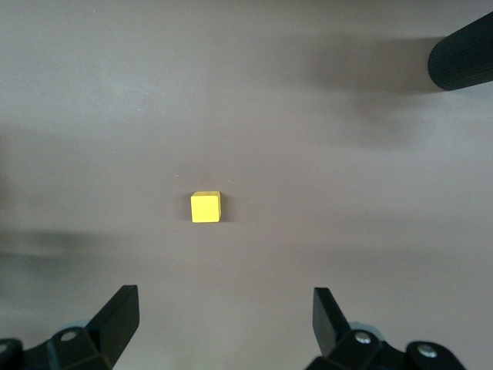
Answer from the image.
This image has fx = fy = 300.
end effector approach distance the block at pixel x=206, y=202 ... 37.2 cm
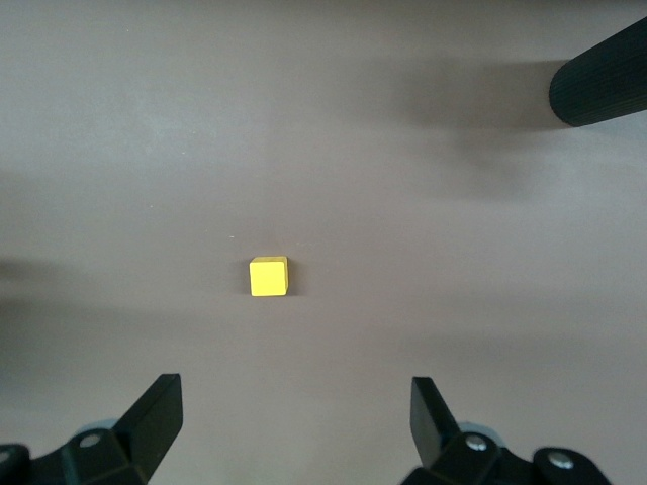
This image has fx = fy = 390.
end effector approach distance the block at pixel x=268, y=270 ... 38.5 cm
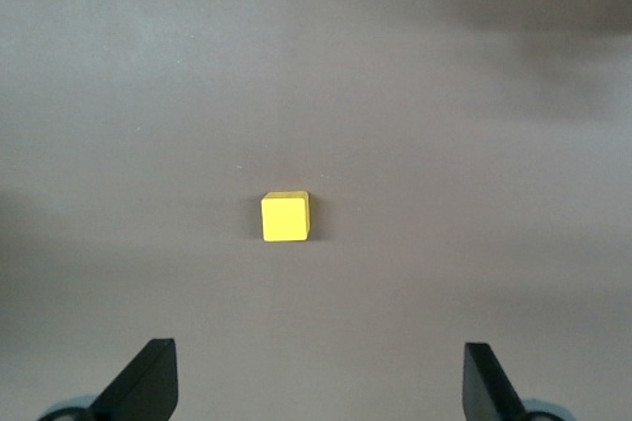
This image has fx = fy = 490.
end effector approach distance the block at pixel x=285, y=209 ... 38.5 cm
